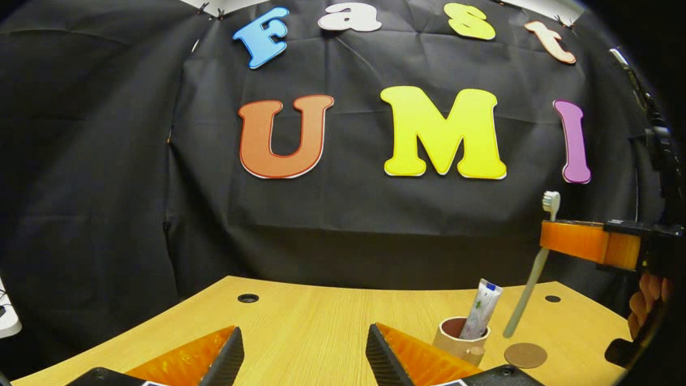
Tell me how far into the scene the beige cup sits, measured from the camera. Use a full sentence. Answer: Seen from the camera, the beige cup lies at a depth of 0.234 m.
Check whether the camera can see a toothpaste tube. Write 1 for yes and 0 for no. Answer: 1
What's the distance to the point at (458, 173) from the camera position? Tell me briefly. Answer: The point at (458, 173) sits 0.646 m from the camera.
Checking: how far is the point at (319, 170) from my camera right now? Use a full sentence. Answer: The point at (319, 170) appears at a camera distance of 0.699 m.
At which pixel can you see a wooden desk, and how far away, in m? Answer: (311, 380), 0.253 m
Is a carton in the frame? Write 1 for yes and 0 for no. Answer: 0
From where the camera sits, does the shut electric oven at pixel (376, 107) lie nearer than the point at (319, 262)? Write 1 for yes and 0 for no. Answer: I can't see the shut electric oven here.
